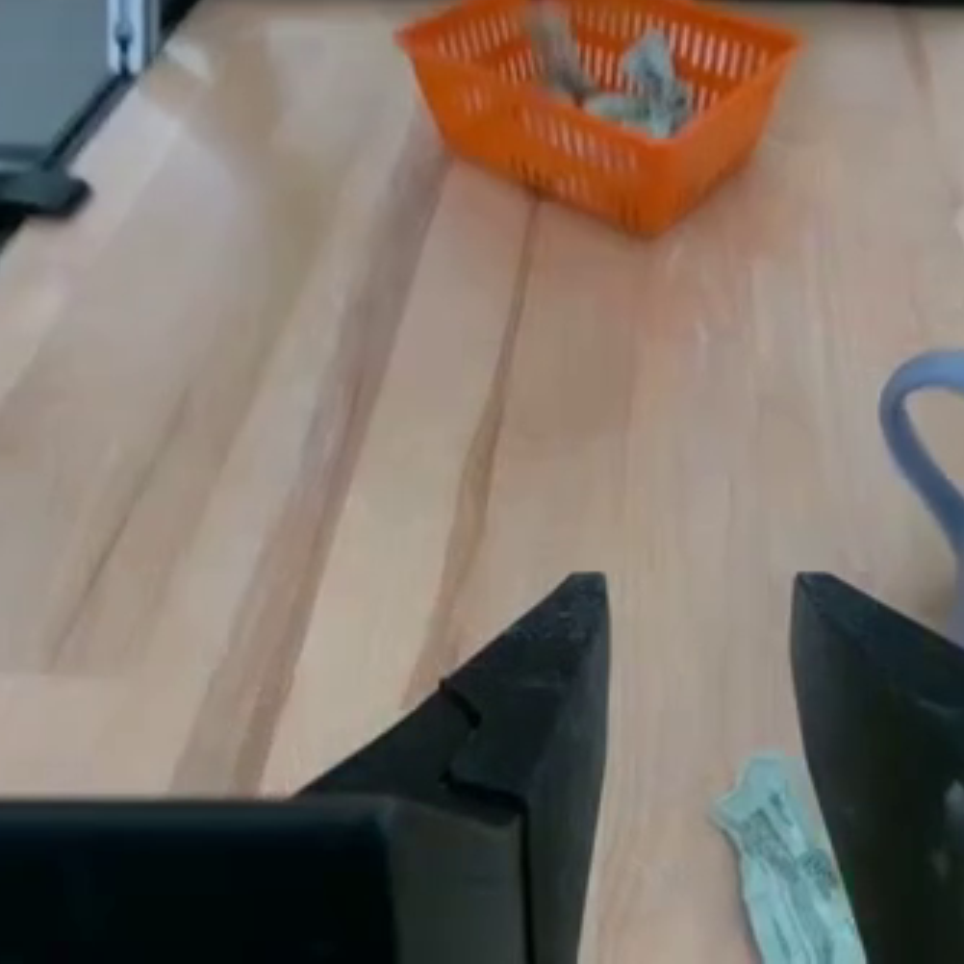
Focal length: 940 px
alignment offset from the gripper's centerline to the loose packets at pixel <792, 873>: right: 1.4 inches; down: 4.9 inches
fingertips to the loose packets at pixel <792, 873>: 6.0 inches
